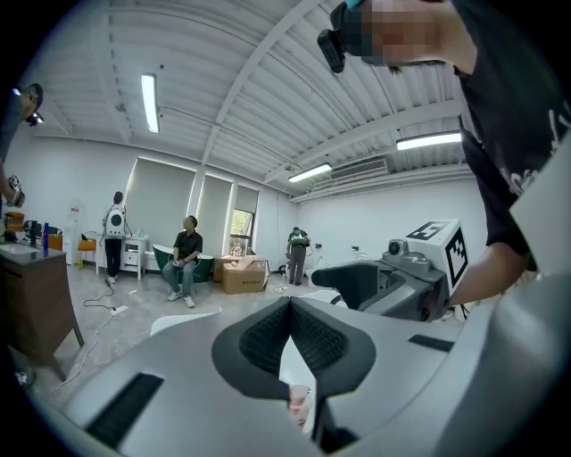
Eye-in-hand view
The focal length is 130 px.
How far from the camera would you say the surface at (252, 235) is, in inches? 171.7 inches.
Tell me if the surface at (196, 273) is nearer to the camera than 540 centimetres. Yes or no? Yes.
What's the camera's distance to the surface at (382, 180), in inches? 102.6 inches.
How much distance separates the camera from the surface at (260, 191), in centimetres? 441.0 centimetres.
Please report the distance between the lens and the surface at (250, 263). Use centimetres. 270.2 centimetres.
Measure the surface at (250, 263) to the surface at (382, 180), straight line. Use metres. 3.467 metres.
